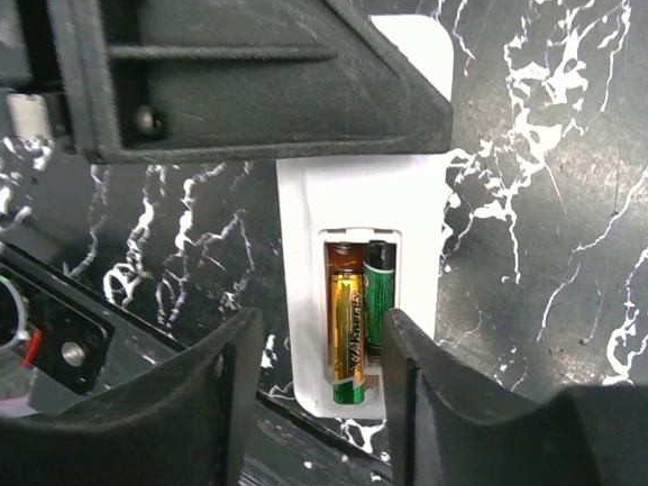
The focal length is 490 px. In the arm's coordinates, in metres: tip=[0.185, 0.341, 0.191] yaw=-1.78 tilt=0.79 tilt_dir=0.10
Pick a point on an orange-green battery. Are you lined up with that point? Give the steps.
Orange-green battery: pixel (345, 280)
Where the gripper would land if lowered straight down: (322, 316)
Gap right in the picture ≈ 0.008 m
Gap up in the picture ≈ 0.012 m
Picture right, in the arm's axes = (cos(yaw), sin(yaw)) = (cos(-1.78), sin(-1.78)) = (-0.208, -0.978)
Picture up, in the arm's axes = (-sin(yaw), cos(yaw)) = (0.978, -0.208)
Move = gap right · picture right + gap up · picture up = 0.008 · (-0.208, -0.978) + 0.012 · (0.978, -0.208) = (0.010, -0.010) m
Target = tip + move = (0.185, 0.341) + (0.010, -0.010) = (0.195, 0.331) m
Length of the move = √(0.010² + (-0.010)²) = 0.014 m
Lined up (within 0.02 m)? 0.014 < 0.02, so yes
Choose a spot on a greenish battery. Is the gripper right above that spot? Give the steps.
Greenish battery: pixel (377, 250)
Where the gripper would land if lowered straight down: (322, 316)
Gap right in the picture ≈ 0.018 m
Gap up in the picture ≈ 0.021 m
Picture right, in the arm's axes = (cos(yaw), sin(yaw)) = (cos(-1.78), sin(-1.78)) = (-0.208, -0.978)
Picture up, in the arm's axes = (-sin(yaw), cos(yaw)) = (0.978, -0.208)
Move = gap right · picture right + gap up · picture up = 0.018 · (-0.208, -0.978) + 0.021 · (0.978, -0.208) = (0.017, -0.022) m
Target = tip + move = (0.185, 0.341) + (0.017, -0.022) = (0.202, 0.319) m
Length of the move = √(0.017² + (-0.022)²) = 0.028 m
Lined up (within 0.02 m)? 0.028 ≥ 0.02, so no
